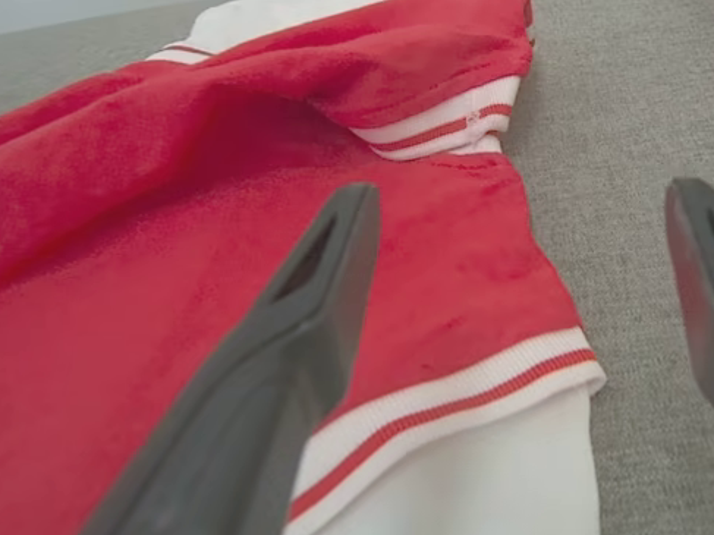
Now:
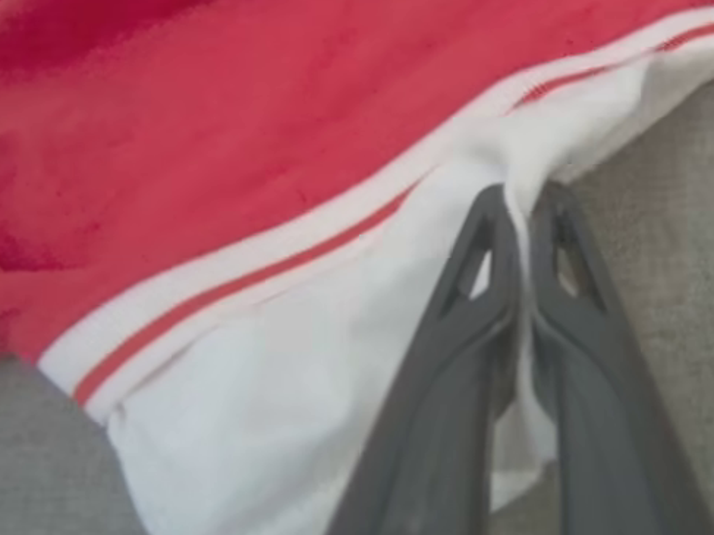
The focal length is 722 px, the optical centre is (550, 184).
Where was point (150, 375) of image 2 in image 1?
out of view
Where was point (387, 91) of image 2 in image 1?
hidden
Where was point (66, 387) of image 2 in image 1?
out of view
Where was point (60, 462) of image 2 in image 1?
out of view
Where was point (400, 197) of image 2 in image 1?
out of view
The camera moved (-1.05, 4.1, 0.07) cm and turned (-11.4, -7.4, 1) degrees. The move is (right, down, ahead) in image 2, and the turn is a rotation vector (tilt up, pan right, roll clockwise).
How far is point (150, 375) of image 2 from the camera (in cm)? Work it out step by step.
Match in image 1: out of view, so can't triangulate
Estimated depth ≈ 13.3 cm
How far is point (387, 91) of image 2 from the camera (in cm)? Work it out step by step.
Match in image 1: hidden, so can't triangulate
Estimated depth ≈ 17.8 cm
